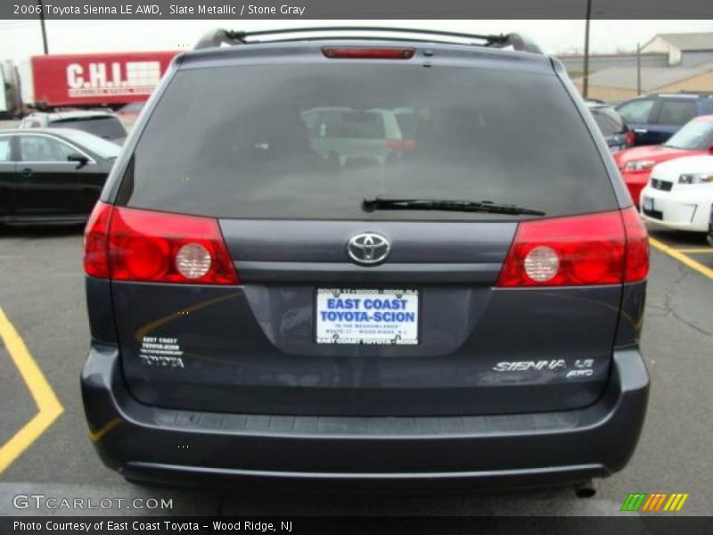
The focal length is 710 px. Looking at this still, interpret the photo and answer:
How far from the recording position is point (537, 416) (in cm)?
229

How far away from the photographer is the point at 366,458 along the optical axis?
2215 millimetres

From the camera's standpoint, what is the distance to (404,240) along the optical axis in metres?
2.17

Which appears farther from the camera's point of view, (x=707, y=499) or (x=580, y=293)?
(x=707, y=499)

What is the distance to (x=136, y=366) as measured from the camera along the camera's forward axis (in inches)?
91.0

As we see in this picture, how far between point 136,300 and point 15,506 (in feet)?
4.62

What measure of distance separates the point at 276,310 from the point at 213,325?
21cm

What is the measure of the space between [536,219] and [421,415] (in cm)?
73

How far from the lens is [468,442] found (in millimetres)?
2215

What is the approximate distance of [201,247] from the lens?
2211mm

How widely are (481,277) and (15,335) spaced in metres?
4.49

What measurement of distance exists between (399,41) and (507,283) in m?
1.08

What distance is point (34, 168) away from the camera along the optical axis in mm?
10344

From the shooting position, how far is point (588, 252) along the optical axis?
225 cm

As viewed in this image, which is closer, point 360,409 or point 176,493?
point 360,409

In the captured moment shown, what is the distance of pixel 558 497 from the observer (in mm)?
3082

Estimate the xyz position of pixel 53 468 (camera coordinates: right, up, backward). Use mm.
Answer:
(-1440, -954, -3346)

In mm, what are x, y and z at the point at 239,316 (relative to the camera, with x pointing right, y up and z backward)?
(-368, -153, -2217)

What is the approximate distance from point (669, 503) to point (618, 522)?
306 millimetres

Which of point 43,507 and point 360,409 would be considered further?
point 43,507

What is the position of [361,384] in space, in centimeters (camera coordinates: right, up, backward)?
(2, -37, -225)
